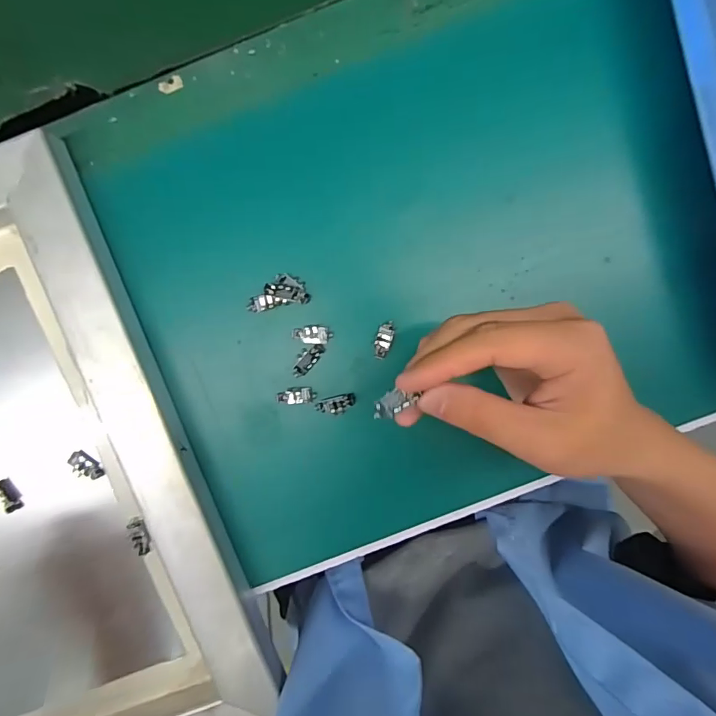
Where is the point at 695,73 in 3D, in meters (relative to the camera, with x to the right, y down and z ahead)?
(0.194, -0.163, 0.271)

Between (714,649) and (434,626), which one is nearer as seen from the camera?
(714,649)

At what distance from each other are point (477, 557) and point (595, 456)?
0.222 meters

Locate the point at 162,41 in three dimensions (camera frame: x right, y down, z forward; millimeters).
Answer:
(-173, -279, 413)

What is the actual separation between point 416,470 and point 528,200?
227mm

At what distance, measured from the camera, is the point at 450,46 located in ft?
1.029

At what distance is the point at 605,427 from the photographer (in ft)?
0.732

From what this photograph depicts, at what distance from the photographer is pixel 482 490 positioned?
1.264 feet

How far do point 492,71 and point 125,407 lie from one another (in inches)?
13.02

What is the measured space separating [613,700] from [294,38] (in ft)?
1.341

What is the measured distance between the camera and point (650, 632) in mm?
263

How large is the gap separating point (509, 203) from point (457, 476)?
0.720 feet

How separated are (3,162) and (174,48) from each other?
0.218 metres

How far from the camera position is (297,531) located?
33.9 centimetres

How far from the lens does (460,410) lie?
0.728 ft

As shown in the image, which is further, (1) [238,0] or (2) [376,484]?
(1) [238,0]

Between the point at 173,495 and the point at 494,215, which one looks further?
the point at 494,215

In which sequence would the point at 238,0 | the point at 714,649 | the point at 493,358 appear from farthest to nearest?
the point at 238,0, the point at 714,649, the point at 493,358

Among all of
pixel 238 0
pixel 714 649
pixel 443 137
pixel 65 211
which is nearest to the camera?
pixel 714 649

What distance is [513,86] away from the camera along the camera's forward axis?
324mm

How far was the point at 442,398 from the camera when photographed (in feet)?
0.732

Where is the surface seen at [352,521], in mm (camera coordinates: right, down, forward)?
(-4, 127, 361)

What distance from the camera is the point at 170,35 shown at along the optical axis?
41.7cm
